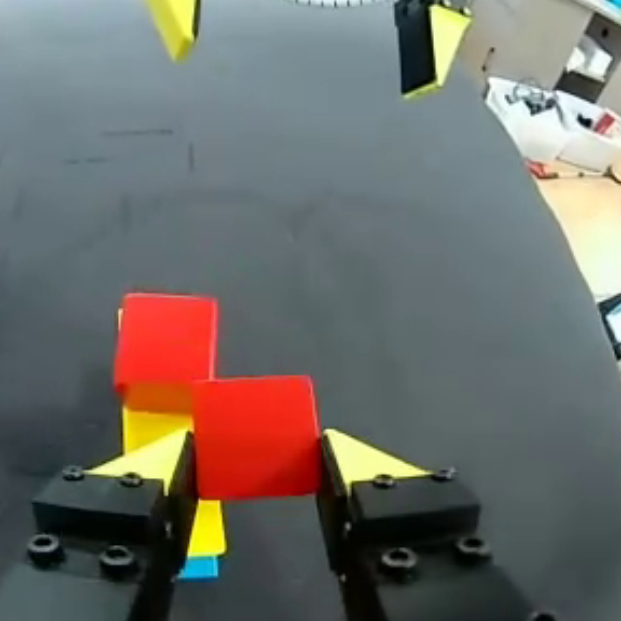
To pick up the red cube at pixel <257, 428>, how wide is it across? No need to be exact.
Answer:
3 cm
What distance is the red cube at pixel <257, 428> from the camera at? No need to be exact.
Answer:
11 cm
